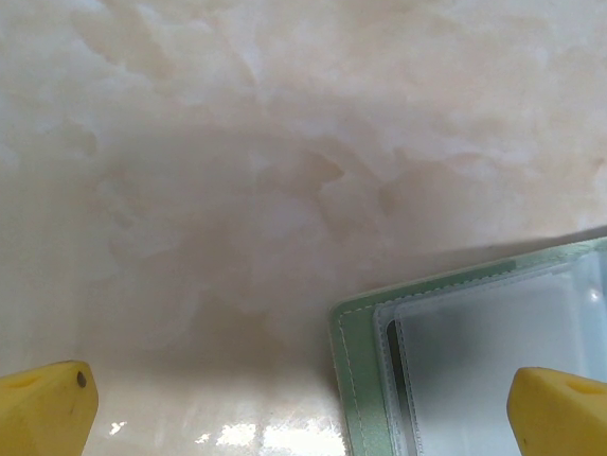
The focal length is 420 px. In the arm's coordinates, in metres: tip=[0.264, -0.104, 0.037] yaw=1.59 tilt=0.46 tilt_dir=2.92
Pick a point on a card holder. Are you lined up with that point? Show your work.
Card holder: pixel (465, 335)
Where the gripper would land: (291, 351)
Error right in the image: about 0.051 m
Error up in the image: about 0.004 m
Image right, in the arm's axes = (cos(yaw), sin(yaw)) = (cos(1.59), sin(1.59)) = (-0.019, 1.000)
Image up, in the arm's axes = (-sin(yaw), cos(yaw)) = (-1.000, -0.019)
Move = error right * image right + error up * image up = 0.051 * (-0.019, 1.000) + 0.004 * (-1.000, -0.019) = (-0.005, 0.051) m
New position = tip + move = (0.264, -0.104) + (-0.005, 0.051) = (0.259, -0.053) m
Distance to move = sqrt((-0.005)^2 + 0.051^2) = 0.051 m
Lined up (within 0.02 m)? 0.051 >= 0.02, so no
